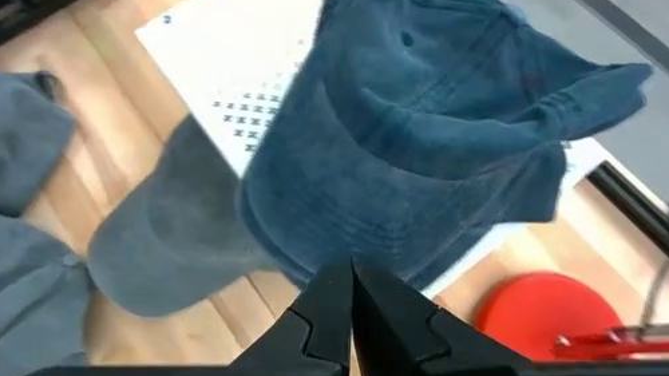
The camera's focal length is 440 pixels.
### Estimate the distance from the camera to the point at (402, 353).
About 0.066 m

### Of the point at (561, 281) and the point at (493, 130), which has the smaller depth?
The point at (493, 130)

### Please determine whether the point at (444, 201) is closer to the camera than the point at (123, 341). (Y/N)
Y

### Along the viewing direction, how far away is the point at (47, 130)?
About 0.486 m

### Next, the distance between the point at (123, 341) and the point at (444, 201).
About 0.372 m

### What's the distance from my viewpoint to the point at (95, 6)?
About 0.579 m

